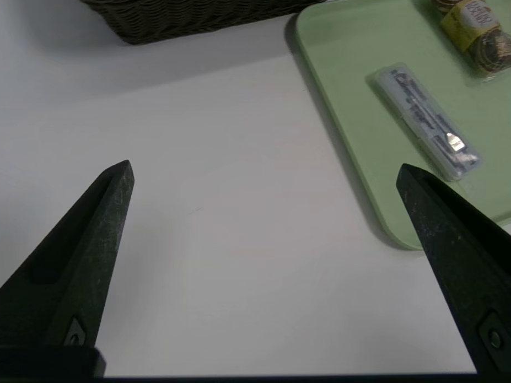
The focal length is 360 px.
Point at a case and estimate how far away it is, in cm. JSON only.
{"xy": [429, 121], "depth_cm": 33.2}
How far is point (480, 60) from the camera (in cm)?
35.4
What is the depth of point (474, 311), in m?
0.08
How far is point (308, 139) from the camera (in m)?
0.33
